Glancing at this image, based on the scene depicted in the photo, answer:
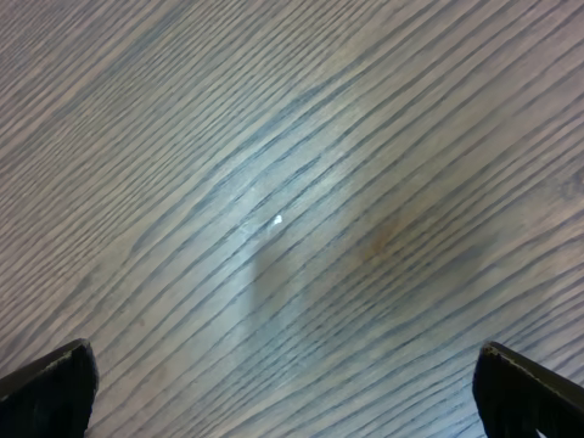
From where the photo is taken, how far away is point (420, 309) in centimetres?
20.9

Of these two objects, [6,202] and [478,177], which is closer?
[478,177]

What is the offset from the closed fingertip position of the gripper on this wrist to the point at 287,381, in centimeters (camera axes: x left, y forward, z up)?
(0.0, 12.5, -5.6)

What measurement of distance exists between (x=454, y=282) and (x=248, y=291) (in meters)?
0.109

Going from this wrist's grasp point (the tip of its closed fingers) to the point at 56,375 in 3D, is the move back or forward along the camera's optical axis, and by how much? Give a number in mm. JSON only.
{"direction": "back", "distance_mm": 17}

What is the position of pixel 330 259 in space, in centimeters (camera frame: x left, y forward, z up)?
(-2.1, 21.4, -2.2)

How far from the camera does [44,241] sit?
234 millimetres

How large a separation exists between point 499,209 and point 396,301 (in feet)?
0.230

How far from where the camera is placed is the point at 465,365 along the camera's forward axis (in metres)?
0.208

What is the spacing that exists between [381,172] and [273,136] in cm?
6.1

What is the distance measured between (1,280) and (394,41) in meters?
0.269

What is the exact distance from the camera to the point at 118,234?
0.228m

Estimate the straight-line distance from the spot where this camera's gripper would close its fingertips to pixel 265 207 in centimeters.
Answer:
12.9

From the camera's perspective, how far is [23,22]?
0.228 m

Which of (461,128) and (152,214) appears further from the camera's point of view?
(152,214)

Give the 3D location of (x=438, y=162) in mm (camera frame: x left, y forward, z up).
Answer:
(-75, 204, 29)

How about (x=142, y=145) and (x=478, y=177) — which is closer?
(x=478, y=177)

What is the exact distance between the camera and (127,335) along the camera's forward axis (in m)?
0.230

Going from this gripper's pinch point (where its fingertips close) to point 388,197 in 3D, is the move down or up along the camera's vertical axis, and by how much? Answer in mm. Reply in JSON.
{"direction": "up", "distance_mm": 46}

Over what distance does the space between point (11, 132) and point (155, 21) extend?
0.111 m

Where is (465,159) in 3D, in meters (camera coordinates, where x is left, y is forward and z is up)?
(-0.089, 0.203, 0.030)

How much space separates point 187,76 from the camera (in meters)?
0.218

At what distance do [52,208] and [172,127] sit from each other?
0.089 metres

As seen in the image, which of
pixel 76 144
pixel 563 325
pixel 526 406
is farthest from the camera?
pixel 76 144

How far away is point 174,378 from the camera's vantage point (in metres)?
0.228

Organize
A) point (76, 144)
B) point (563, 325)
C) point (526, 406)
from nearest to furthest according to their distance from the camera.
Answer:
1. point (526, 406)
2. point (563, 325)
3. point (76, 144)

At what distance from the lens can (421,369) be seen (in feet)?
0.691
